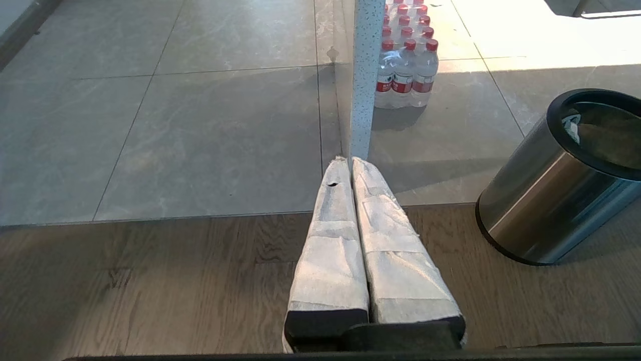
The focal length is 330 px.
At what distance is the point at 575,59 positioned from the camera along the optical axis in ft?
3.830

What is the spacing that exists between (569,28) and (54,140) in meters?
1.932

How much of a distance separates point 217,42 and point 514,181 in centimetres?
122.6

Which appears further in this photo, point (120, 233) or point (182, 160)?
point (182, 160)

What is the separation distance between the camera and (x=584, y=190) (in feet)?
1.814

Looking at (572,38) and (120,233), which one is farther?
(572,38)

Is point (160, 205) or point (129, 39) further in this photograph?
point (129, 39)

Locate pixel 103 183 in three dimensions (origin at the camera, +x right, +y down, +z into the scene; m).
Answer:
(-0.616, -0.013, 0.920)

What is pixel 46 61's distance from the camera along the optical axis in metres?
1.299

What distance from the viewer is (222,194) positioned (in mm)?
890

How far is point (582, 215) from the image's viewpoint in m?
0.589

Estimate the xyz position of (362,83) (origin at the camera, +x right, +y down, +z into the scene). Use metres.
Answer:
(0.071, -0.172, 0.536)

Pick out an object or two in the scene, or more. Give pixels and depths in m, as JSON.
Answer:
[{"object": "bin", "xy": [545, 201], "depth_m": 0.625}]

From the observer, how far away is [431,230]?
0.807 metres

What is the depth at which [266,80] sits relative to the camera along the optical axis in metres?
1.187

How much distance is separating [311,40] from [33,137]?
1.031 metres

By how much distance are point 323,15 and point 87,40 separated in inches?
40.25

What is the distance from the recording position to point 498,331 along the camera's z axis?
2.204ft
